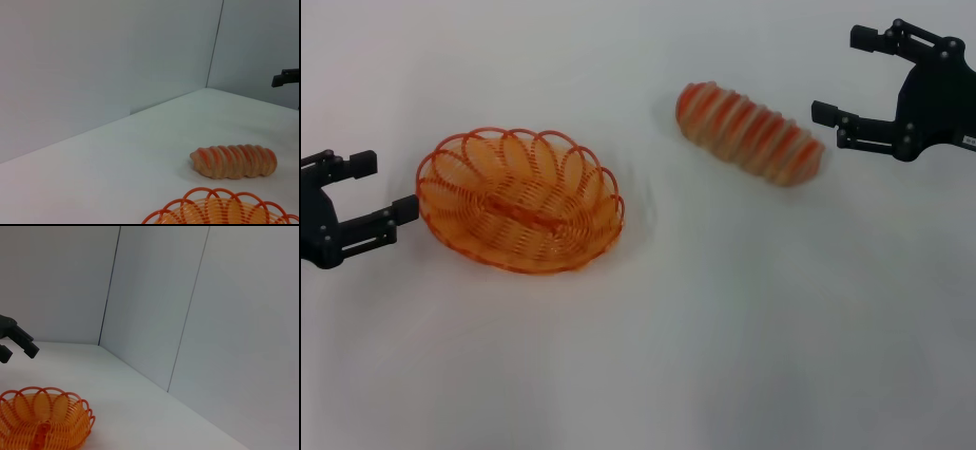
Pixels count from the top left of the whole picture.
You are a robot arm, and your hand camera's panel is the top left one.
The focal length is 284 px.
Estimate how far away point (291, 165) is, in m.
0.503
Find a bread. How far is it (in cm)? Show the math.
Location: (233, 161)
Edges: (193, 164), (276, 160)
Apparent size = √((276 - 193)² + (164 - 160)²) = 83 px
Actual size ≈ 13.1 cm
Distance from the camera = focal length × actual size / apparent size = 284 × 13.1 / 83 = 44.8 cm
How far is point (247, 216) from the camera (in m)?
0.326
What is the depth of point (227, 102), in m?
0.812
